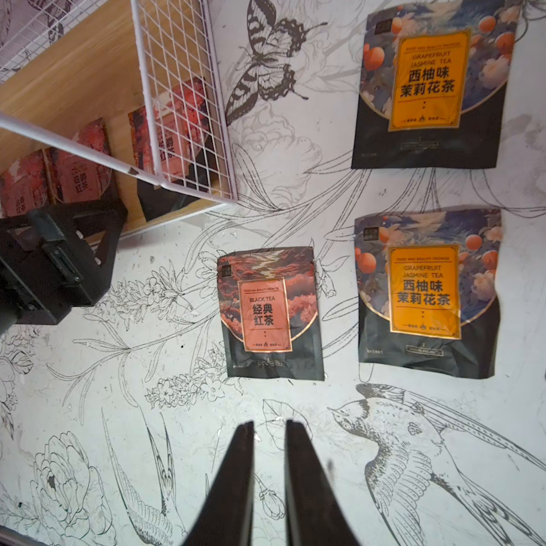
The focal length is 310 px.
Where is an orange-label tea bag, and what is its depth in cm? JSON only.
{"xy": [262, 294], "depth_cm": 22.8}
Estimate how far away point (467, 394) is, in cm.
18.0
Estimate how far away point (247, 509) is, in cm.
7.0
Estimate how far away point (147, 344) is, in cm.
28.2
